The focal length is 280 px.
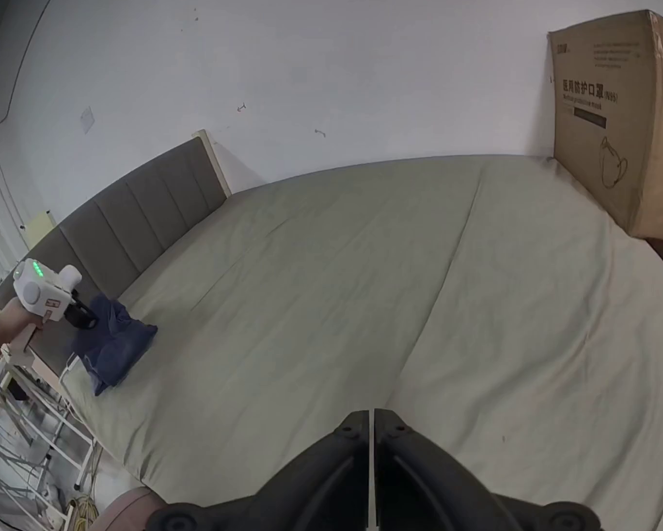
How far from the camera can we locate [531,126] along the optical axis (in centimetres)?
76.2

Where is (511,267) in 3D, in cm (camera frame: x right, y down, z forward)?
(28.5, -0.4, 37.5)

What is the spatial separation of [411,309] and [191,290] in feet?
1.74

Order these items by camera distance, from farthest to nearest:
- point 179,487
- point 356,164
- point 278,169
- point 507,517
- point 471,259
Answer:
point 278,169, point 356,164, point 471,259, point 179,487, point 507,517

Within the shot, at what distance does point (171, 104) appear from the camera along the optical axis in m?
1.18

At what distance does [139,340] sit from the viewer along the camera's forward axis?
1.630 ft

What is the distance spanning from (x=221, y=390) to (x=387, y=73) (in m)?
1.08

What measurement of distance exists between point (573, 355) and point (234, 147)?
1447 millimetres

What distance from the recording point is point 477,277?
38.0cm

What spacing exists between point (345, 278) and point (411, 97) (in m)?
0.81

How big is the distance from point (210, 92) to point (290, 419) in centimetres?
140.2

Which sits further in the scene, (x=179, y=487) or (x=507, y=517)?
(x=179, y=487)

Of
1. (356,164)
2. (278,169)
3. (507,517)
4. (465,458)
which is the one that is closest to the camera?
(507,517)

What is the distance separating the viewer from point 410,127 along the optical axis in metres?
0.95

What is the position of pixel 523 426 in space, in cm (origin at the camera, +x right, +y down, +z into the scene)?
(18.7, 15.6, 19.3)

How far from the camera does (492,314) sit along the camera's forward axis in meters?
0.32

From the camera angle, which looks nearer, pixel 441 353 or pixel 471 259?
pixel 441 353

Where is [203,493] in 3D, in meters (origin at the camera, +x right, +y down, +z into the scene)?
(-0.164, 0.258, 0.228)

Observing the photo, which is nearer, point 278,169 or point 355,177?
point 355,177

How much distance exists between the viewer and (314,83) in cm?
95.8

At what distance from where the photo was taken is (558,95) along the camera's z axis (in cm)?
61.6

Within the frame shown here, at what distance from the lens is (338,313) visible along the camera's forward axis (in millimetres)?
406

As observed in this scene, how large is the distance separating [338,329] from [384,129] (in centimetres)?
89.5
